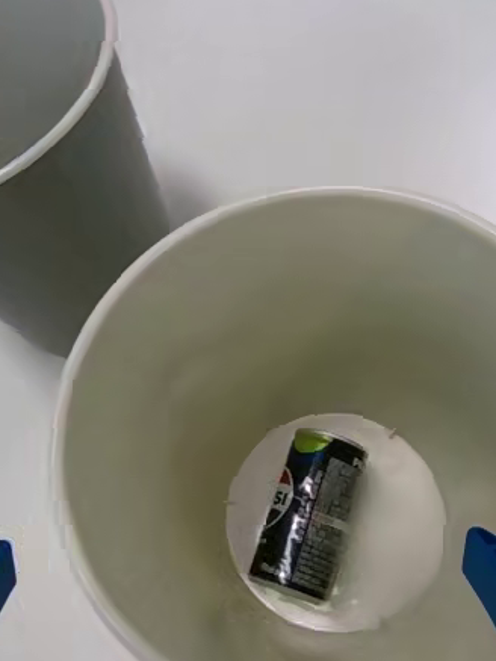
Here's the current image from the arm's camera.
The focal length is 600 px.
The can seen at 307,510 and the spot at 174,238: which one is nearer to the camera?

The spot at 174,238

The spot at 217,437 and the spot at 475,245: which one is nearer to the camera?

The spot at 475,245

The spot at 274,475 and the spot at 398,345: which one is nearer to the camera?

The spot at 398,345

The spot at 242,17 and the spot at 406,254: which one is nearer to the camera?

The spot at 406,254

